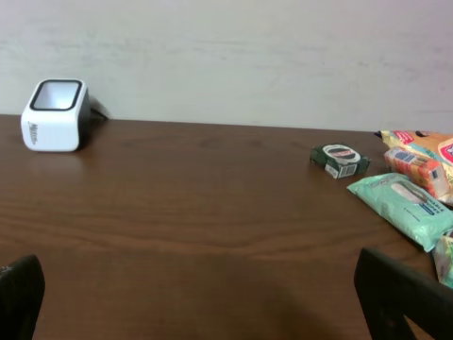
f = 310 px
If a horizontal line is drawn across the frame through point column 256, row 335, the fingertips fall above it.
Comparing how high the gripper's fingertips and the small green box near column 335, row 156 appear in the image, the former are lower.
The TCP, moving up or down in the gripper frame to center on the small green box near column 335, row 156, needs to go 4 inches down.
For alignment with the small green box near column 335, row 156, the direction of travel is right.
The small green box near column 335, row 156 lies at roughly 18 inches from the camera.
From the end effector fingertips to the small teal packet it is 15 inches.
